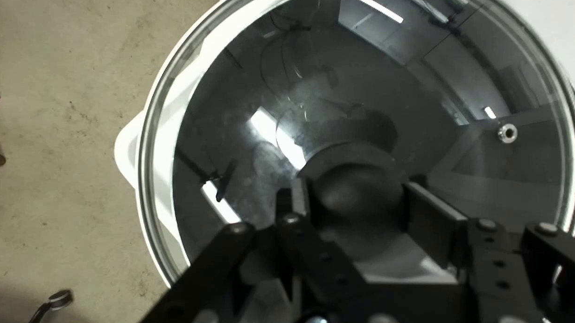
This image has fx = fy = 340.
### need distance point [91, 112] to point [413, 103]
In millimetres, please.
1397 mm

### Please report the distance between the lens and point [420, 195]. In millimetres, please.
150 mm

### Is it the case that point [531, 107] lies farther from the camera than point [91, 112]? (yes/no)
no

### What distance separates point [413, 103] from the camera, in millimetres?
224 mm

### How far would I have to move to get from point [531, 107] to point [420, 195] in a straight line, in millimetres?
122 mm

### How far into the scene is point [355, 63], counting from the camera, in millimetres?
221 mm

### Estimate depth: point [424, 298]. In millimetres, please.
92 mm

